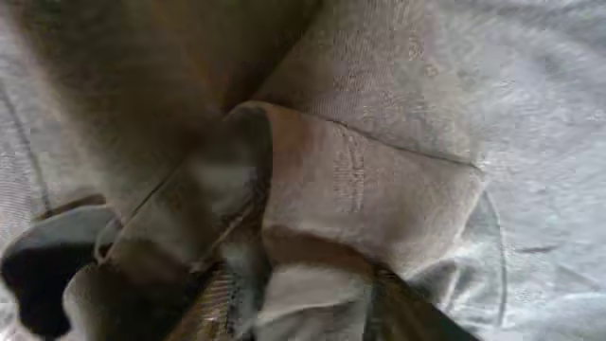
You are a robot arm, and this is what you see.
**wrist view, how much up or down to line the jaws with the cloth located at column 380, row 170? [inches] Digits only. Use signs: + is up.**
1.2

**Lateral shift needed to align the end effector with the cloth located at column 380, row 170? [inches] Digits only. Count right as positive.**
0.9

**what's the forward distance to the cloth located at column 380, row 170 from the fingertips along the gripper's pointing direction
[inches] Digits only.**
0.5

